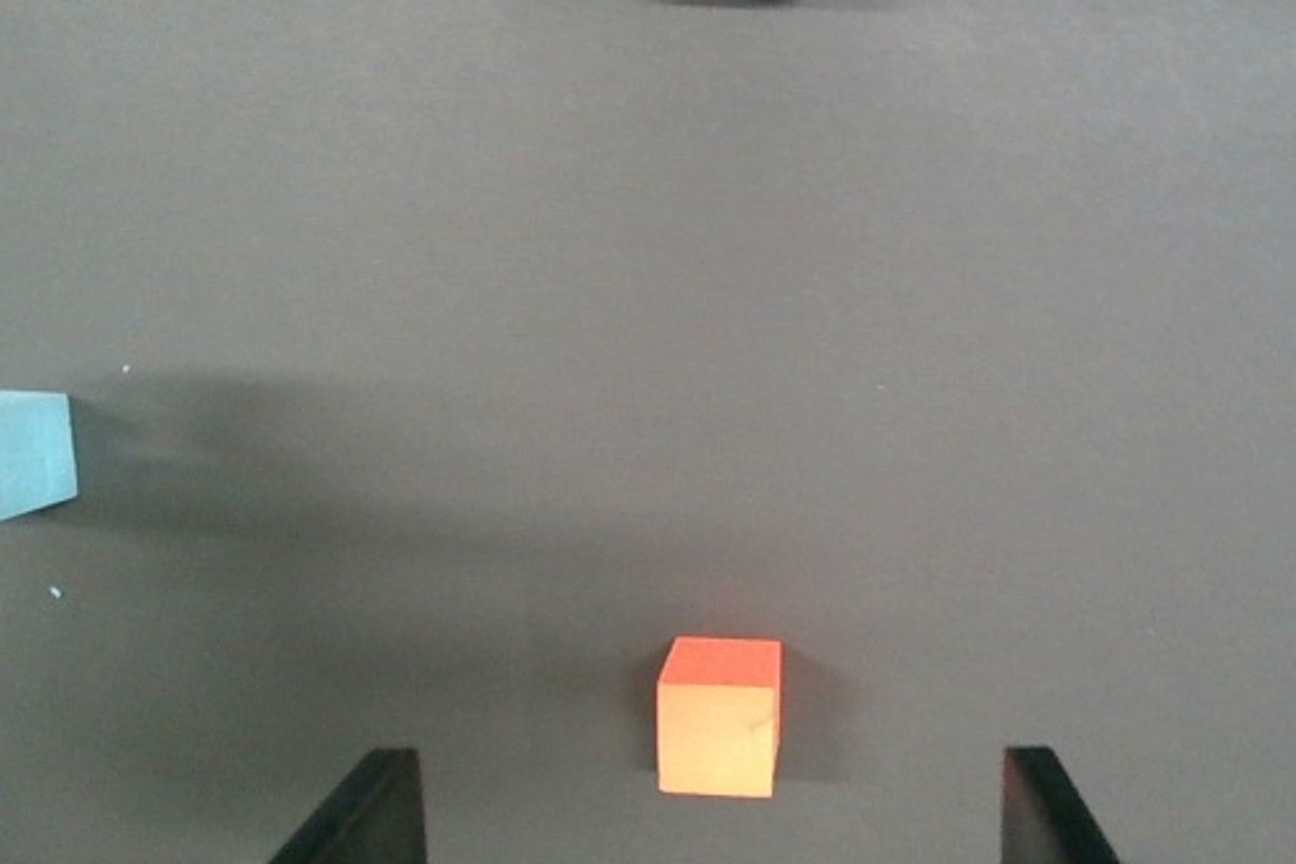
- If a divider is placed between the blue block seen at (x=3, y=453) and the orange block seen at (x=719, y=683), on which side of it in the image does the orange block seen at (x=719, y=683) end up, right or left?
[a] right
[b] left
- [a]
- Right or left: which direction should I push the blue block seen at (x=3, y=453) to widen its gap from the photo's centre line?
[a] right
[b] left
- [b]
